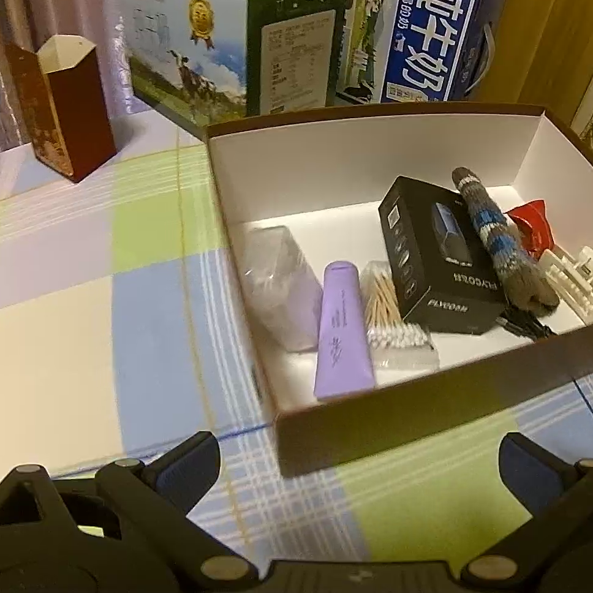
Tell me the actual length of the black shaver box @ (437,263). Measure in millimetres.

around 139 millimetres

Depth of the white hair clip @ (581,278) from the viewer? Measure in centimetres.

around 37.9 centimetres

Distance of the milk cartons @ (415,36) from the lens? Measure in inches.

around 17.4 inches

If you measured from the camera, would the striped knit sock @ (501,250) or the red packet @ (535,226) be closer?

the striped knit sock

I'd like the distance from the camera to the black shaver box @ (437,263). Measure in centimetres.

around 34.2 centimetres

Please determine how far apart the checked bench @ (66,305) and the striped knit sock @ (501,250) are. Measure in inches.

around 14.8 inches

